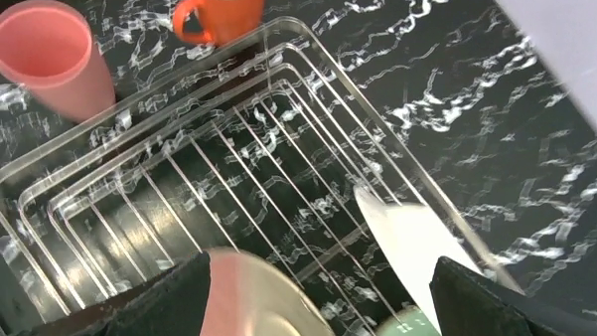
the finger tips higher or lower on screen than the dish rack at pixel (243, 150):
Lower.
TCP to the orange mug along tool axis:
32.3 cm.
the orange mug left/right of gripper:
Left.
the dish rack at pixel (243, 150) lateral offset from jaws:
Left: 8.8 cm.
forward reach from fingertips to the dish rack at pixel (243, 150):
26.8 cm.
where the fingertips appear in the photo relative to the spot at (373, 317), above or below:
Above.
